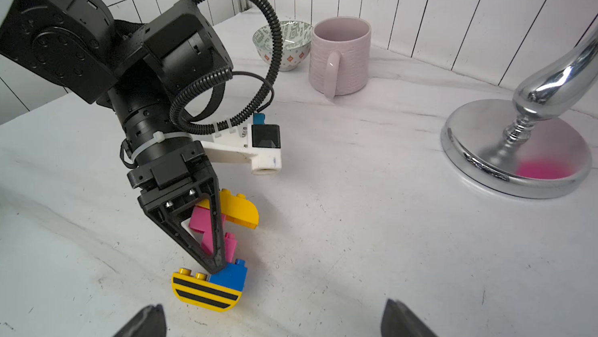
- Does reaching the rounded yellow brick mean moving the hand left or right? Format: JSON
- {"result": "left"}
- How far is it, along the gripper's heading, from the fingertips to the rounded yellow brick, in mm? Format: JSON
- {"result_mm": 155}
